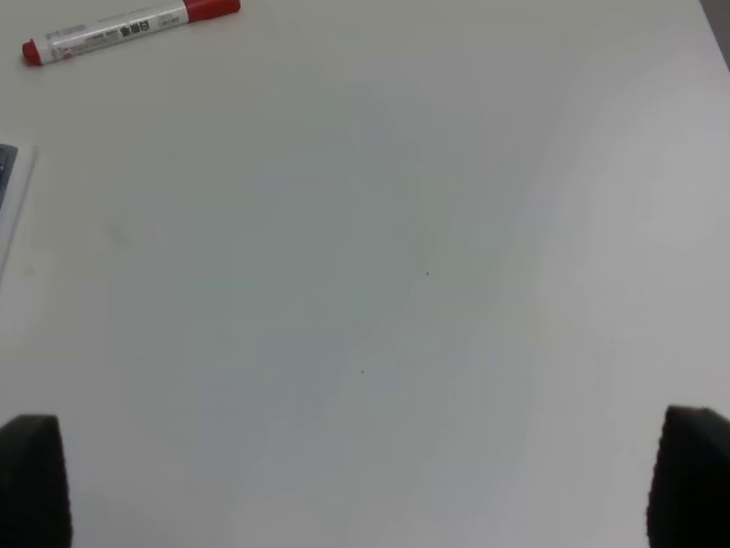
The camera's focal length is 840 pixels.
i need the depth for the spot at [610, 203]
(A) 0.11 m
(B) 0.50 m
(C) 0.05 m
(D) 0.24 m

B

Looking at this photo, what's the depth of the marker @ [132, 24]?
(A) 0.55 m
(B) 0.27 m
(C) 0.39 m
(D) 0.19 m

A

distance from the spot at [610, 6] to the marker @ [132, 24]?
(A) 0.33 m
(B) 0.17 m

A

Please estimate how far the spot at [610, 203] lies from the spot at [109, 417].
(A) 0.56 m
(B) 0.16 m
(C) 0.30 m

C

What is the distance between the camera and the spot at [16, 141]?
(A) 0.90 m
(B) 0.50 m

B

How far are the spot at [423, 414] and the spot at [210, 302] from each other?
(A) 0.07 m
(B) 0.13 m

B

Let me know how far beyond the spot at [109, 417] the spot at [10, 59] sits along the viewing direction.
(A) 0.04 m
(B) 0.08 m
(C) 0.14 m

C

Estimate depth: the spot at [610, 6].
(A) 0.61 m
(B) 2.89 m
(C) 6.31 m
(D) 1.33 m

A

